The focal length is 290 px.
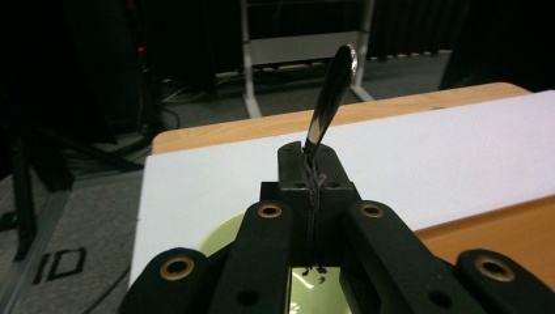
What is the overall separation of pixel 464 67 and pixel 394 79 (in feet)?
1.958

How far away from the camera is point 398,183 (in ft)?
1.224

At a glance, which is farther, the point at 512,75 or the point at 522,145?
the point at 512,75

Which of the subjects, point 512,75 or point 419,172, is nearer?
point 419,172

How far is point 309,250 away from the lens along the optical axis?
84 millimetres

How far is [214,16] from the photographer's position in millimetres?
1738

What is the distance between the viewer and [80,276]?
910mm

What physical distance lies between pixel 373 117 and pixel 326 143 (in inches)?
5.82

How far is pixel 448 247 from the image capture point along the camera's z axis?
29.3 centimetres

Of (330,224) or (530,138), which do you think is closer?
(330,224)

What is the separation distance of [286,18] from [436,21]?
4.275 feet

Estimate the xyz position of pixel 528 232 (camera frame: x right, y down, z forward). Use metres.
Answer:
(0.273, 0.082, 0.307)

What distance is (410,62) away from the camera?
2.252 m

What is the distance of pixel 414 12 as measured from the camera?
6.915ft

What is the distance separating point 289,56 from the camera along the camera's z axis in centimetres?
171.2

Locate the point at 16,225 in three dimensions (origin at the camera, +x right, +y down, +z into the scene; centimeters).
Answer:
(-98.5, 25.8, 106.4)

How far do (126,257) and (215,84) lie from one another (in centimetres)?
98.8
